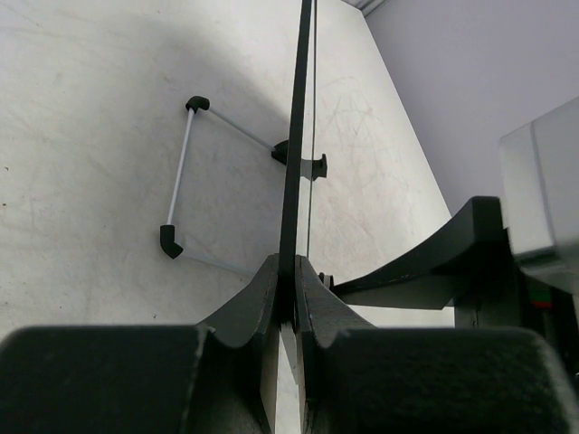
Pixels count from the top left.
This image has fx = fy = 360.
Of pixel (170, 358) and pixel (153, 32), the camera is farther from pixel (153, 32).
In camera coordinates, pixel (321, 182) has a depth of 45 cm.
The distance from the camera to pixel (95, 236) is 23 cm.
